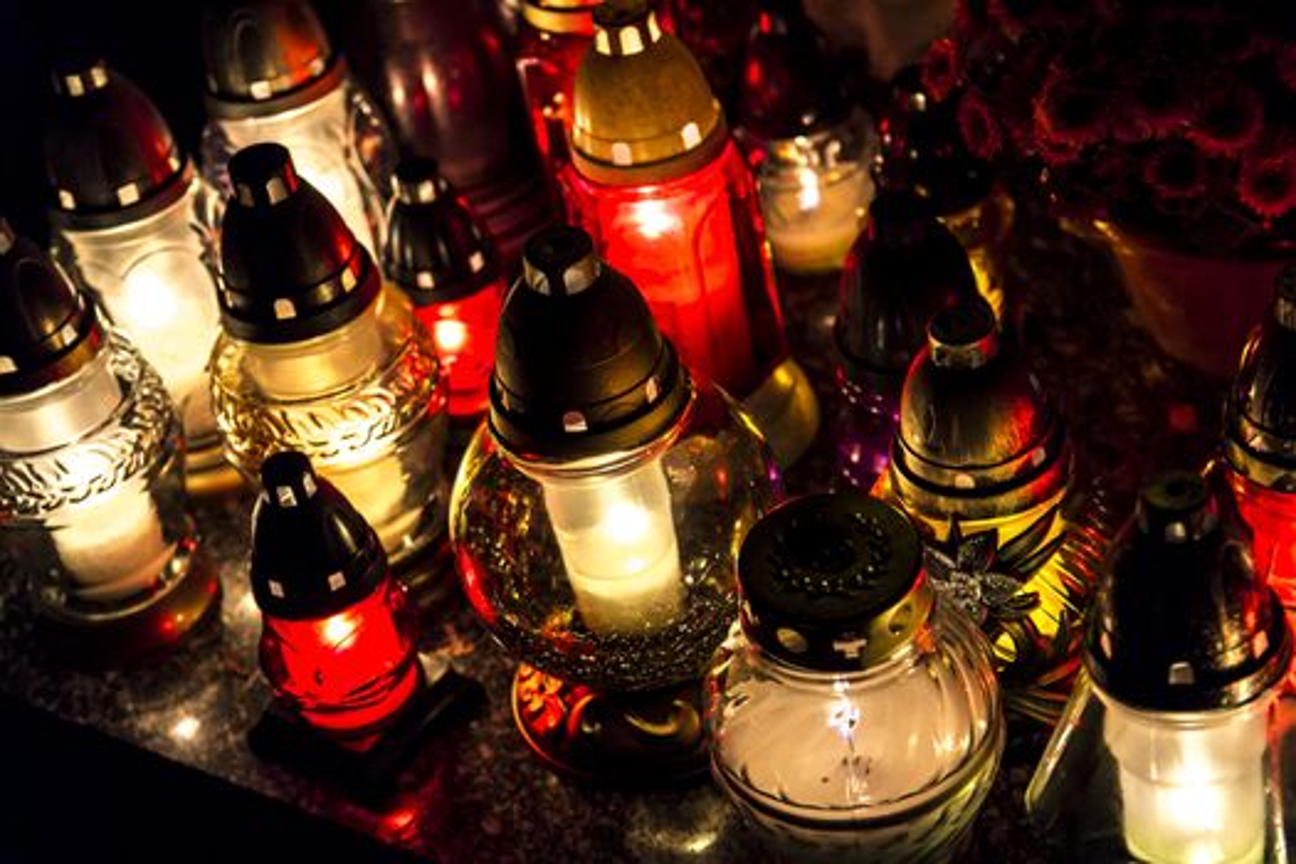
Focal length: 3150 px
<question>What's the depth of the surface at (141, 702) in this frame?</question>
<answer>1.6 meters</answer>
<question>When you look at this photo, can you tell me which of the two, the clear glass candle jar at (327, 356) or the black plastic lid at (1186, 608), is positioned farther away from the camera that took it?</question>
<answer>the clear glass candle jar</answer>
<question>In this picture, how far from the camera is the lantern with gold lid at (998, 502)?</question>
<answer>1.3 meters</answer>
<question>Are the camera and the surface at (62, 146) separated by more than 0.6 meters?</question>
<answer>yes</answer>
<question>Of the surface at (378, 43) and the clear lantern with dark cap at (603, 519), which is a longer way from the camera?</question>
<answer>the surface at (378, 43)</answer>
